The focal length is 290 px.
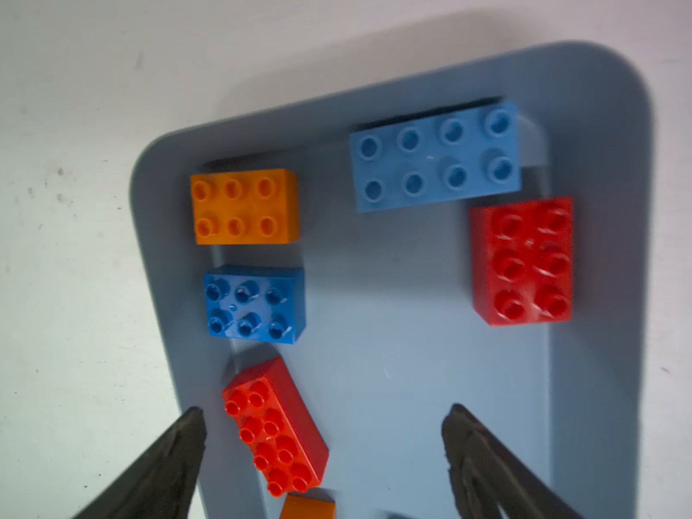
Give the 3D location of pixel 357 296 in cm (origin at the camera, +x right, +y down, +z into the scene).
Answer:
(0.5, 1.8, 15.6)

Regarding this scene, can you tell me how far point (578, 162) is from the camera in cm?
11.9

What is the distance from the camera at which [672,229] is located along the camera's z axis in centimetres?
13.6

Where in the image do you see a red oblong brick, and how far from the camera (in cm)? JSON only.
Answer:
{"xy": [275, 427], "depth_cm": 15.4}

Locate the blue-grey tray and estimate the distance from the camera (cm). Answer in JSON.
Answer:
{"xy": [411, 337], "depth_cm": 15.8}

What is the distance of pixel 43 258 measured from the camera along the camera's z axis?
0.582ft

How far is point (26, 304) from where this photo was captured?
18.6 cm

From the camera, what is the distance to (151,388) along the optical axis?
0.614 feet

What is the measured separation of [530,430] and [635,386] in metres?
0.063

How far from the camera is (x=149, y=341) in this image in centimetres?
18.0

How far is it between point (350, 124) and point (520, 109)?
7.0 cm

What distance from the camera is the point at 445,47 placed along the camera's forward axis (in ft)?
0.428

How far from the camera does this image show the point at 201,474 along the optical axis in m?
0.145

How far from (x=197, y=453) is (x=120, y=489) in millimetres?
27

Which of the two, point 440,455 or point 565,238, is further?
point 440,455

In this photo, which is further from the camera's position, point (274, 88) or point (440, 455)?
point (440, 455)

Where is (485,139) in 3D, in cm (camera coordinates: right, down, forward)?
(5.3, -4.3, 11.5)

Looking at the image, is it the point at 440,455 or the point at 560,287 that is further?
the point at 440,455

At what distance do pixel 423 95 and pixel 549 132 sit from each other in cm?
5.9
